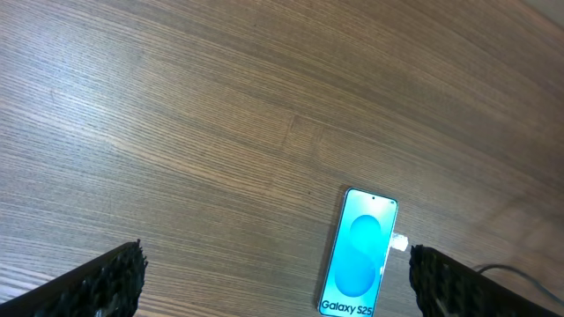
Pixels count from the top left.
- depth reading for the spot at (419, 28): 36.7cm
- depth reading for the phone at pixel (360, 258): 32.8cm
- depth reading for the spot at (171, 225): 28.2cm
- depth reading for the spot at (33, 213): 25.2cm
- depth reading for the spot at (495, 248): 39.2cm
- depth reading for the spot at (255, 68): 31.0cm
- line length the spot at (33, 213) to the phone at pixel (360, 258): 32.8cm
- the spot at (411, 173) depth value: 35.9cm
